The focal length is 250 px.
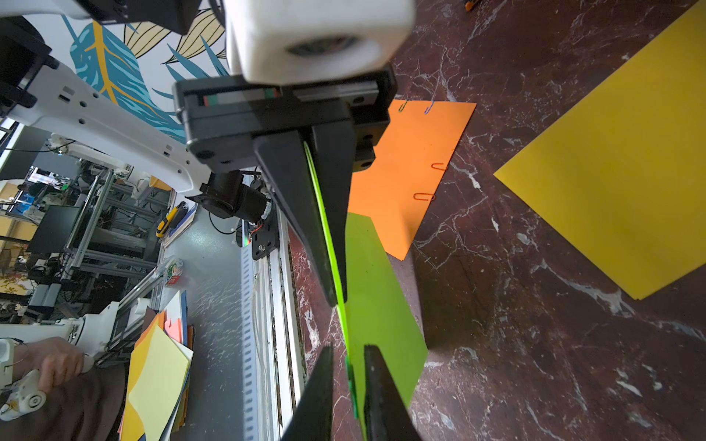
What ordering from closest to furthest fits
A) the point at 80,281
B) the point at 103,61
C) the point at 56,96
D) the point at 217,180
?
the point at 56,96
the point at 217,180
the point at 103,61
the point at 80,281

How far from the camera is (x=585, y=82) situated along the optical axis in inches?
9.91

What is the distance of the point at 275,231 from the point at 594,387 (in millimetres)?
447

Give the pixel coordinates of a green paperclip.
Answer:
(351, 384)

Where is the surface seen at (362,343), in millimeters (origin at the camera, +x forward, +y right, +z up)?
(123, 8, -58)

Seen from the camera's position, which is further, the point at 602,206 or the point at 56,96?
the point at 56,96

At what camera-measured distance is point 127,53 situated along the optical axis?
0.53 meters

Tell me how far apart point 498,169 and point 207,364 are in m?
0.58

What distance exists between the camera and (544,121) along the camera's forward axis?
0.866 ft

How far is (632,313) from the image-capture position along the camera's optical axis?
0.19 metres

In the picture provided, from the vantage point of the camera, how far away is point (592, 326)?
0.20 m

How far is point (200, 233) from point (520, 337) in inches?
29.07

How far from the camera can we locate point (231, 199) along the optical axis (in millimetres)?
433

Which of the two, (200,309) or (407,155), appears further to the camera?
(200,309)

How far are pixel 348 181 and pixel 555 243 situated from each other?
0.738ft

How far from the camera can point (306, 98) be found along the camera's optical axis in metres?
0.11

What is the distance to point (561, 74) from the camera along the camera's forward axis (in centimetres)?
26.8

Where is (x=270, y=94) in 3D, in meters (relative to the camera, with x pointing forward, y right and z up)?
(0.107, -0.033, 0.050)
